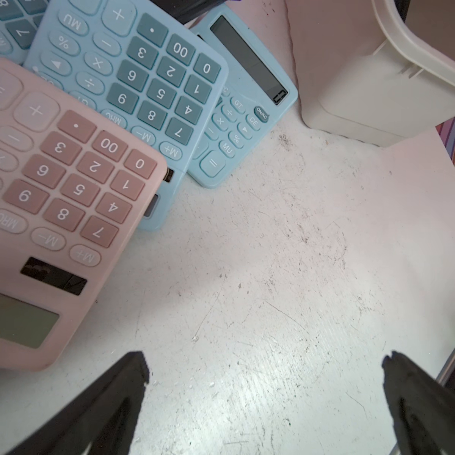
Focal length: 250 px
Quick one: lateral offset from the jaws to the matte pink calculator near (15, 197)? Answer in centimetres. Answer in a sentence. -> The lateral offset of the matte pink calculator near (15, 197) from the gripper fingertips is 14.4cm left.
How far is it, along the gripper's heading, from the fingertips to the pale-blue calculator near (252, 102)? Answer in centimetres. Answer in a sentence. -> The forward offset of the pale-blue calculator near (252, 102) from the gripper's fingertips along the gripper's pointing direction is 22.7cm.
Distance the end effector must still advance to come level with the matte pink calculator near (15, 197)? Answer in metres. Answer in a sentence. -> Looking down the gripper's axis, the fingertips are behind the matte pink calculator near (15, 197) by 0.076m.
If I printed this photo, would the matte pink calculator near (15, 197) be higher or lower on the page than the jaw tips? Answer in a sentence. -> In the photo, the matte pink calculator near (15, 197) appears higher than the jaw tips.
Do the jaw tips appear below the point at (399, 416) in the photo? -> No.
